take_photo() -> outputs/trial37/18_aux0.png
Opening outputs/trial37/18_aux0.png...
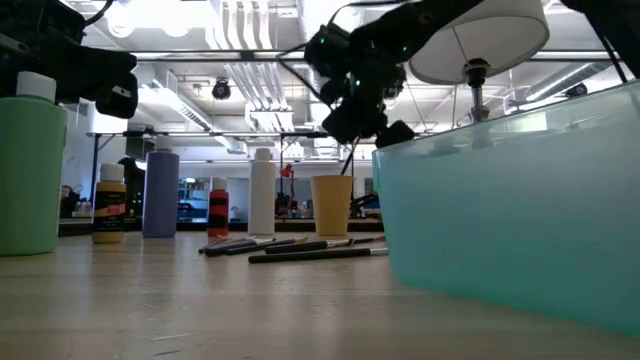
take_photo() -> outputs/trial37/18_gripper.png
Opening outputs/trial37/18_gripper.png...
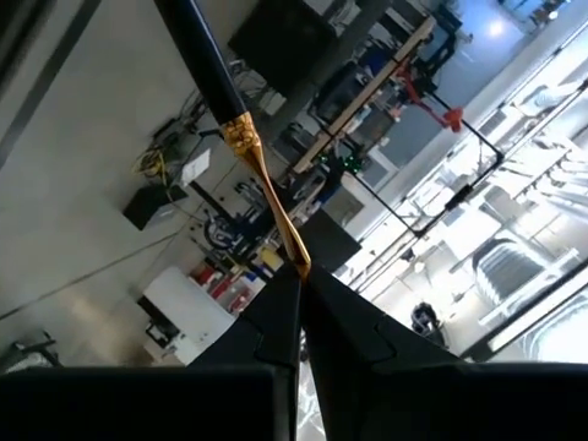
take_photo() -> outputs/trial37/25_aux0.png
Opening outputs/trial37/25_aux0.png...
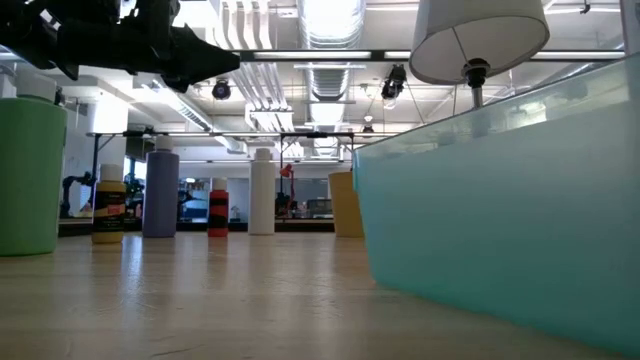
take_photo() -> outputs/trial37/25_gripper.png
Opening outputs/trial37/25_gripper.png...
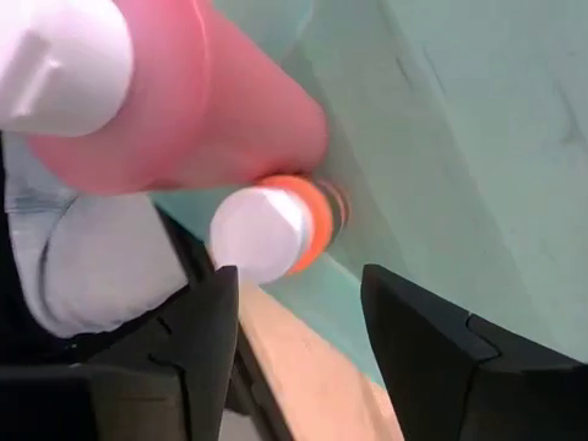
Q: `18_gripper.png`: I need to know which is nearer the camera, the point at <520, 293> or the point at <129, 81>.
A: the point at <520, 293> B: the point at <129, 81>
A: B
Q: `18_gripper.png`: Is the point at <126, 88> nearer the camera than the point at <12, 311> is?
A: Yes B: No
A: A
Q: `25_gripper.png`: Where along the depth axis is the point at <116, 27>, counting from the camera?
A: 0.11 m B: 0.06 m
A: B
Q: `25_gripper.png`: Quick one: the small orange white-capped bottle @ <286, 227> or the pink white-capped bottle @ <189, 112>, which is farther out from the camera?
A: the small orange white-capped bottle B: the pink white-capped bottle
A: A
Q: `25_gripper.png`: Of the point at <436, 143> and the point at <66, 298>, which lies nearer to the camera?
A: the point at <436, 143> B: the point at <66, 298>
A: A
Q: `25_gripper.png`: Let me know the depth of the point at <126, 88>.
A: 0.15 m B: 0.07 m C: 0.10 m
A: B
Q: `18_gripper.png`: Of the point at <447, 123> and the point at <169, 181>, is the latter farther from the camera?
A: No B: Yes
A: B
